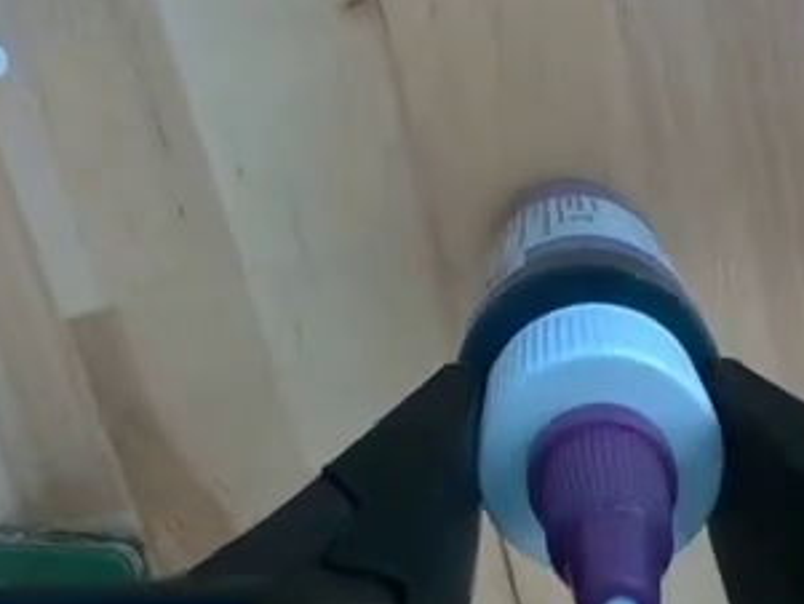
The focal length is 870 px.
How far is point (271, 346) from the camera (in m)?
0.192
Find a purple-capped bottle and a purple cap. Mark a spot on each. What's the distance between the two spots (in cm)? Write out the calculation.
Purple-capped bottle: at (591, 343), depth ≈ 8.8 cm
Purple cap: at (602, 466), depth ≈ 8.1 cm
Offset across the image ≈ 1.1 cm
Depth offset = 8.8 - 8.1 = 0.7 cm
Straight-line distance = √(offset across the image² + depth offset²) = √(1.1² + 0.7²) = 1.3 cm
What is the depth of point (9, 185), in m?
0.187
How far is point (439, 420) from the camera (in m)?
0.086
